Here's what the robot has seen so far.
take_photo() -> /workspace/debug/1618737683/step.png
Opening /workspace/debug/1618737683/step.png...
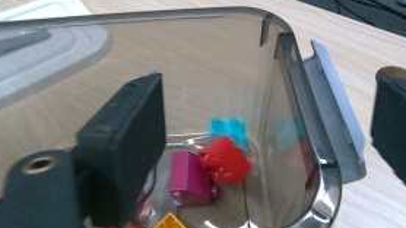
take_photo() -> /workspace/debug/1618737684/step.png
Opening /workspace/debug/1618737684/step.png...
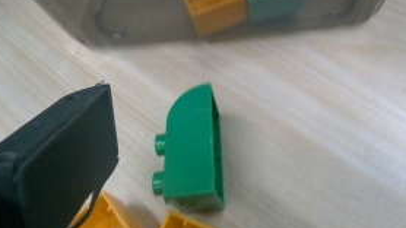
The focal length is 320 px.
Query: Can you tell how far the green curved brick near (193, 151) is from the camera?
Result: 12.4 cm.
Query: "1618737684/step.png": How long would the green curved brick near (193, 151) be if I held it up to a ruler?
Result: 4.7 cm.
